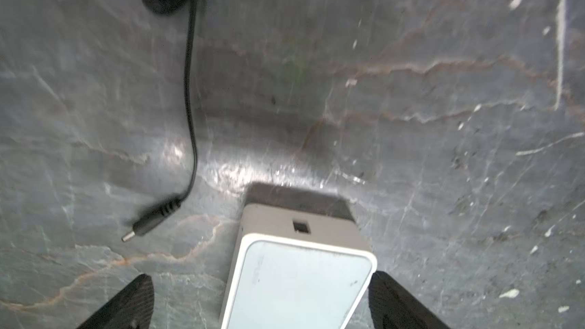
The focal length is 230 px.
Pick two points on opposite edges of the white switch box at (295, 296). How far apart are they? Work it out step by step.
Real span ≈ 7.3 cm
Endpoints: (227, 284), (355, 307)
Apparent span = √((355 − 227)² + (307 − 284)²) = 130 px
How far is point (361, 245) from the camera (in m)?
0.117
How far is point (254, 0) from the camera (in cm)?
9.0
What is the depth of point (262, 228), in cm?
11.2
